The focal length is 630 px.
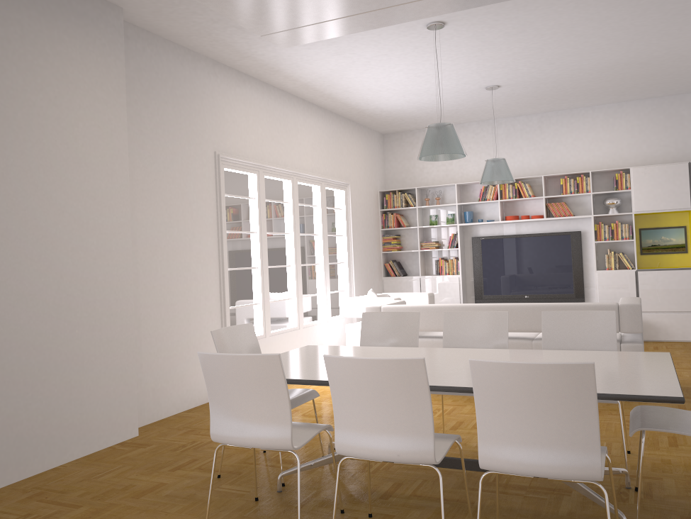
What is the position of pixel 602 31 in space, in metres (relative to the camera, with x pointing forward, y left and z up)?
(6.22, -2.56, 2.27)

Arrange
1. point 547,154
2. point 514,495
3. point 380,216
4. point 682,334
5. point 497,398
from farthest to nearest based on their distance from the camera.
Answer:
1. point 380,216
2. point 547,154
3. point 682,334
4. point 514,495
5. point 497,398

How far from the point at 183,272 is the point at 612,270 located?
625 centimetres

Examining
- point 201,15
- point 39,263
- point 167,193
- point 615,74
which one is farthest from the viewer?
point 615,74

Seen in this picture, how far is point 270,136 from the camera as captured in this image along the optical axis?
749 centimetres

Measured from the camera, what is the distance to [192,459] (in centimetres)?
442

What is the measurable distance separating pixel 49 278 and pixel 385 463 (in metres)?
2.63

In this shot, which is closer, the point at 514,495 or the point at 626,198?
the point at 514,495

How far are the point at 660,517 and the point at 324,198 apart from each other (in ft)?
20.5

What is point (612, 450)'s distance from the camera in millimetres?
4223

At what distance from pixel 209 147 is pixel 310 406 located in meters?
2.78

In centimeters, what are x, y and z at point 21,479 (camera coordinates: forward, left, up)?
(415, 213, -144)

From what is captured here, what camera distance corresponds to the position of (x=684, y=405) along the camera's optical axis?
17.5ft

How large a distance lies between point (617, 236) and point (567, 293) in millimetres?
1122

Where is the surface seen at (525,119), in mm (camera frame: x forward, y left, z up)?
(9932, -2855, 2221)

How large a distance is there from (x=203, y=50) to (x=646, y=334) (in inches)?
277

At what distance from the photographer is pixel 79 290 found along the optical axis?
4.62 meters

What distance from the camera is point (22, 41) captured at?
13.9ft

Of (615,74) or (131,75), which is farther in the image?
(615,74)

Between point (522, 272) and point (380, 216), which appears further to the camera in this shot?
point (380, 216)

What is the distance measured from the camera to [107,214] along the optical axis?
4888 millimetres

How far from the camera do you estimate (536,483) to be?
369cm

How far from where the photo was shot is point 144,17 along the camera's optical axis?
5.33m
